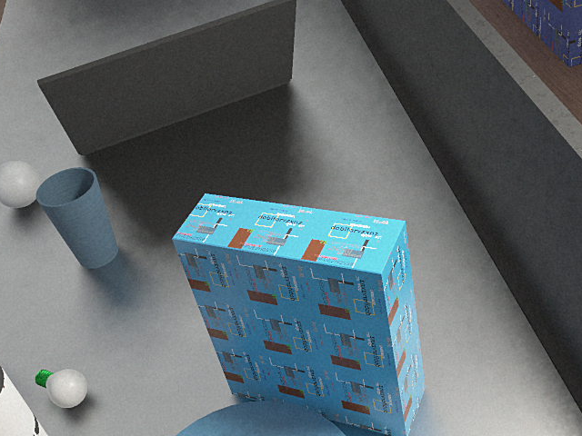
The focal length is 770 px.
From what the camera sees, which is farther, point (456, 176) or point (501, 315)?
point (456, 176)

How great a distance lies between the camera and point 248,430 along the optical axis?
708 mm

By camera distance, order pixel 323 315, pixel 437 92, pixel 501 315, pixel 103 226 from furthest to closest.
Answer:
pixel 437 92 > pixel 103 226 > pixel 501 315 > pixel 323 315

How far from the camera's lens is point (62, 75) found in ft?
3.075

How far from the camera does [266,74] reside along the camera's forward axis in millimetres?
1138

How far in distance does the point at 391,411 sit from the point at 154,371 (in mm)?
265

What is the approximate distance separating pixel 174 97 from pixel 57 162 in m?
0.206

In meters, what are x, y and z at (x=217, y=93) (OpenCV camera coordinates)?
(-0.107, -0.184, 1.129)

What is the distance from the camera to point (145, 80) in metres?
1.019

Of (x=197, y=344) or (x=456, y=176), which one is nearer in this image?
(x=197, y=344)

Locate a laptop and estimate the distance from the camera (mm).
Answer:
(174, 76), 1039 mm

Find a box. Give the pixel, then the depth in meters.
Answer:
(308, 308), 0.609 meters

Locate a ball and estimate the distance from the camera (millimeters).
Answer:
[15,183], 1022 millimeters

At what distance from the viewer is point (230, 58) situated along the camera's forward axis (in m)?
1.054

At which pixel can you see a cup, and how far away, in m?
(79, 215), 0.876 m

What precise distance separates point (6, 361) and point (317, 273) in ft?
1.457

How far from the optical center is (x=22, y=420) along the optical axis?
637 millimetres

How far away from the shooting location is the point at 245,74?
1.112 meters

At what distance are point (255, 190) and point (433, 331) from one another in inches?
13.05

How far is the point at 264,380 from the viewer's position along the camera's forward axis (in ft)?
2.333

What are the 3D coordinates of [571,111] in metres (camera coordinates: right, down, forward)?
(0.782, -0.298, 2.150)
